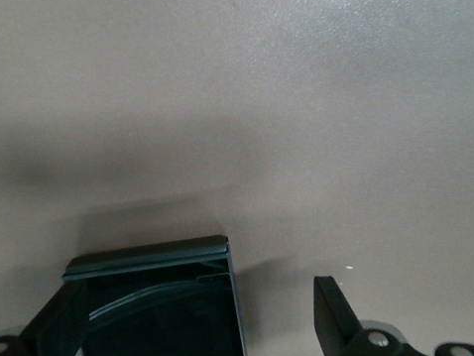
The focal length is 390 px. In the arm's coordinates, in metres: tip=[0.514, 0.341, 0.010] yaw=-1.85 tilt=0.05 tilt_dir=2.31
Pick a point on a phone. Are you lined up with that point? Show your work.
Phone: pixel (160, 316)
Going straight down, the gripper lands at: (201, 281)
Offset right in the picture ≈ -0.019 m
Offset up in the picture ≈ -0.017 m
Picture right, in the arm's axes = (cos(yaw), sin(yaw)) = (cos(-1.85), sin(-1.85)) = (-0.276, -0.961)
Picture up, in the arm's axes = (-sin(yaw), cos(yaw)) = (0.961, -0.276)
Move = offset right * picture right + offset up * picture up = -0.019 * (-0.276, -0.961) + (-0.017) * (0.961, -0.276) = (-0.011, 0.023) m
Goal = tip + move = (0.514, 0.341) + (-0.011, 0.023) = (0.503, 0.364) m
Distance to move = sqrt((-0.011)^2 + 0.023^2) = 0.025 m
Lined up (within 0.02 m)? 0.025 >= 0.02, so no
